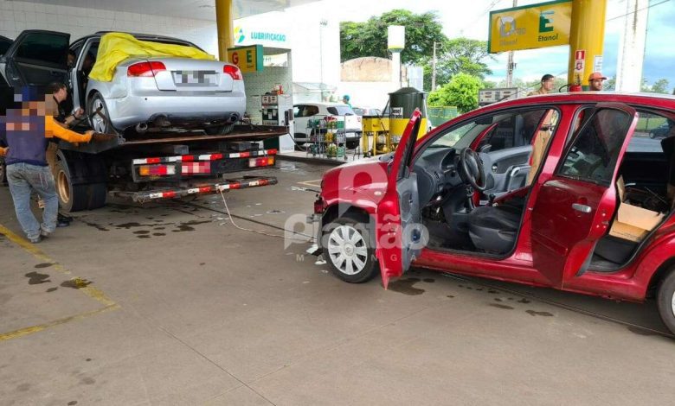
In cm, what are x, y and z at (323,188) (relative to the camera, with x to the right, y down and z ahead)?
(-13, -13, 466)

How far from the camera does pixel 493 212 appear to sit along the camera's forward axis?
13.9 feet

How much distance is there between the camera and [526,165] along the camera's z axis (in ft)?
16.7

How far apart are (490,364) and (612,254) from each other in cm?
127

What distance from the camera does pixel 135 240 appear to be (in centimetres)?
604

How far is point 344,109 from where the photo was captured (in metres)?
17.1

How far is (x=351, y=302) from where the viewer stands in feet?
13.4

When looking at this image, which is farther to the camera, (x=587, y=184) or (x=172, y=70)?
(x=172, y=70)

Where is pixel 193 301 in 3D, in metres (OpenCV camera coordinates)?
(-1.17, 0.80, 4.15)

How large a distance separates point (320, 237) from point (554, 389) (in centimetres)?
233

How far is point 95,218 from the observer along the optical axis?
7.17 m

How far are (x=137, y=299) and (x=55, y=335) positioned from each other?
0.72 meters

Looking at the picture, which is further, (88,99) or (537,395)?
(88,99)

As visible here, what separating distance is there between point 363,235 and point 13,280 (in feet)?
10.7

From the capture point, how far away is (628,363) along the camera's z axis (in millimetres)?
3107

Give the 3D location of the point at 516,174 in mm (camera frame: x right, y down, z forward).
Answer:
(1742, -274, 4988)

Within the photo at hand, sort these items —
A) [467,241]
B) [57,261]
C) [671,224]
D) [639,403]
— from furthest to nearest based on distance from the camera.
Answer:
[57,261] → [467,241] → [671,224] → [639,403]

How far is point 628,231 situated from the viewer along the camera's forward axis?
135 inches

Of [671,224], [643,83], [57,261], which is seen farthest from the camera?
[643,83]

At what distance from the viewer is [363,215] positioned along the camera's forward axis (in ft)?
14.3

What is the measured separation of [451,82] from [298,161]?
19.1 metres

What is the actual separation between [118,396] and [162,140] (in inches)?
155

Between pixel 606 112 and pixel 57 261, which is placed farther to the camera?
pixel 57 261
